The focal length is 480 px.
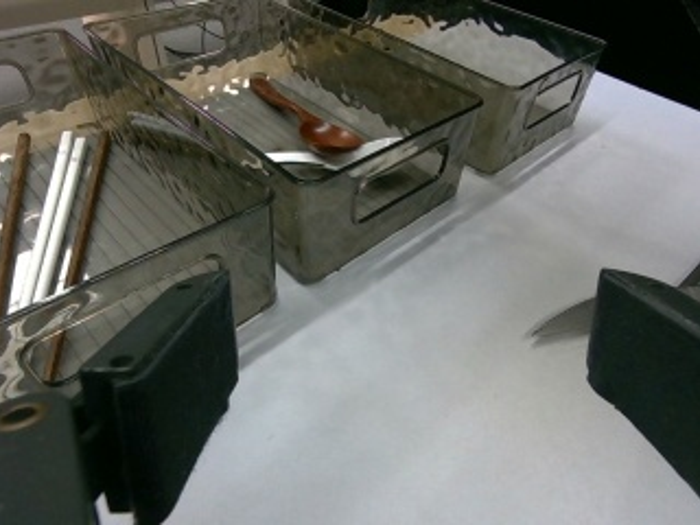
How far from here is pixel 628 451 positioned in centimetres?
22.3

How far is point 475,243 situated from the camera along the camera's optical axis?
1.061ft

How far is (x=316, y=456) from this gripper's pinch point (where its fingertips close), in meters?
0.14

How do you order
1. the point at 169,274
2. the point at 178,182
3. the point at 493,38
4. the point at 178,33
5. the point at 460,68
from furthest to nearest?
the point at 493,38 → the point at 178,33 → the point at 460,68 → the point at 178,182 → the point at 169,274

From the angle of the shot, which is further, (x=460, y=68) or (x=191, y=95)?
(x=191, y=95)

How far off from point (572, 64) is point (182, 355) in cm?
39.3

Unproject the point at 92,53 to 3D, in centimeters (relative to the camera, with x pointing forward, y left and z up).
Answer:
(33.9, 17.9, 14.6)

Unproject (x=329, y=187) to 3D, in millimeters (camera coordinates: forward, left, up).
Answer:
(243, 10, 38)

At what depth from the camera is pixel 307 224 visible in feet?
0.83

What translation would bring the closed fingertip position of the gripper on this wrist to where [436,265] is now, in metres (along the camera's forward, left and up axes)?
(0.194, -0.041, 0.005)

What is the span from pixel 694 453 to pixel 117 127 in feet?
1.29

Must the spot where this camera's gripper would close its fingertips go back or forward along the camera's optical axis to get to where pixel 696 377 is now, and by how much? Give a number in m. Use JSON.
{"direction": "back", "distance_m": 0.047}

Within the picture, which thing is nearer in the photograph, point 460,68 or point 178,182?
point 178,182

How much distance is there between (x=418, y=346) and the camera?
0.26m

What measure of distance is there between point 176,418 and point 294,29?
42.6 centimetres

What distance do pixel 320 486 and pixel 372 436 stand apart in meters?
0.03

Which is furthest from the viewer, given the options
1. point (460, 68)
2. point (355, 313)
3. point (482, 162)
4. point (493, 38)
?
point (493, 38)

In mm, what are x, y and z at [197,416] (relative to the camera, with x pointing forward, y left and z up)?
(82, 26, -26)

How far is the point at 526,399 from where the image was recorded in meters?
0.24

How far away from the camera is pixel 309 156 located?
1.174 ft

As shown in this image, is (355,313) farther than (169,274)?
Yes

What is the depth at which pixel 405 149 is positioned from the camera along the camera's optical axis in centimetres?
26.9

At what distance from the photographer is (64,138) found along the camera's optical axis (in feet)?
1.21

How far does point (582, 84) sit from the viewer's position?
409mm

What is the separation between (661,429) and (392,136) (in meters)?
0.34

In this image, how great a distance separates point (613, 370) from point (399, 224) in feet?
0.78

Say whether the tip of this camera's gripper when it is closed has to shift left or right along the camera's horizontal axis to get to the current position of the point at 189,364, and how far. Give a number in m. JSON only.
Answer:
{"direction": "left", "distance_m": 0.042}
